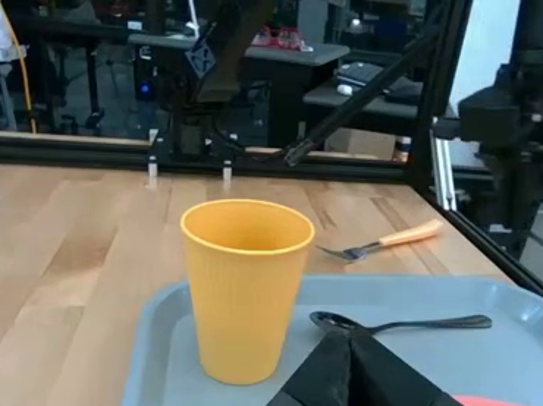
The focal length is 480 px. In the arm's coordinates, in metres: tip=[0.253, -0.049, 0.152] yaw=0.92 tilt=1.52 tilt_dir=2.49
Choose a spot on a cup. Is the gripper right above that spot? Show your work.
Cup: at (248, 290)
Going straight down, the gripper lands: below the picture
Offset right in the picture ≈ -0.033 m
Offset up in the picture ≈ 0.156 m
Picture right, in the arm's axes = (cos(yaw), sin(yaw)) = (cos(0.92), sin(0.92)) = (0.606, 0.796)
Picture up, in the arm's axes = (-sin(yaw), cos(yaw)) = (-0.796, 0.606)
Move = offset right × picture right + offset up × picture up = -0.033 × (0.606, 0.796) + 0.156 × (-0.796, 0.606) = (-0.144, 0.068) m
Target = tip + move = (0.253, -0.049) + (-0.144, 0.068) = (0.109, 0.019) m
Length of the move = √((-0.144)² + 0.068²) = 0.159 m
Lined up (within 0.02 m)? 0.159 ≥ 0.02, so no
